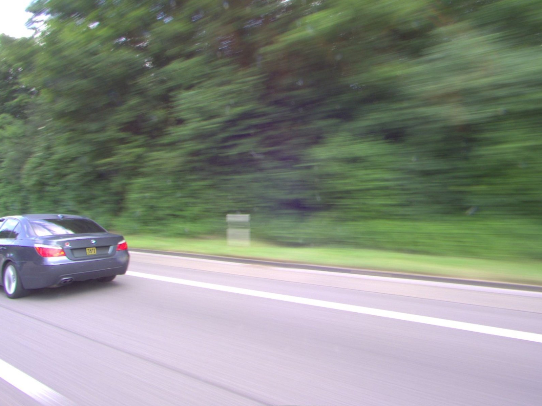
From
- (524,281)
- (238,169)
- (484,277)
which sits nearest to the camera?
(524,281)

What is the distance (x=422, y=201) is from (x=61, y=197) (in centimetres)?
2299

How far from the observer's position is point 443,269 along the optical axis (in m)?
7.32

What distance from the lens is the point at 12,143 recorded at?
90.9ft

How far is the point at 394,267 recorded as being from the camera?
7.73 meters

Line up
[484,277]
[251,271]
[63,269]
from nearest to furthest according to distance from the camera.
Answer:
[63,269] → [484,277] → [251,271]

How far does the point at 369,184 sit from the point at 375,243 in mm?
1894

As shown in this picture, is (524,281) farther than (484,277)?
No

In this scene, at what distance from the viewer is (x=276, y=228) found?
1299 centimetres

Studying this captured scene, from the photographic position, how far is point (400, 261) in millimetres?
8124

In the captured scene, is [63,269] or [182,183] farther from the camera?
[182,183]

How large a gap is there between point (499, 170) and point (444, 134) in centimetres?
180

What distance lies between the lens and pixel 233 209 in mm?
14850

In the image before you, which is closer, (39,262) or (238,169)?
(39,262)

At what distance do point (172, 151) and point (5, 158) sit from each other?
79.7 ft

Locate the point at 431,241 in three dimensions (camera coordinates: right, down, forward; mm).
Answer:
(4582, 1050, 9254)

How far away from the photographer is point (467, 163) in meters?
9.87

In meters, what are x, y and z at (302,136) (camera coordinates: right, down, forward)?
(1.43, -2.87, 14.92)

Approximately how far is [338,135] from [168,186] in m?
8.93

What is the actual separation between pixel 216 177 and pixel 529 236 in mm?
11842

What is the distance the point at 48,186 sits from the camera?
77.8 feet

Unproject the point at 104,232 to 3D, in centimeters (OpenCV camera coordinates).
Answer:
(-321, 55, 662)

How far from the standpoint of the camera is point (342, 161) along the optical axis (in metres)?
11.9
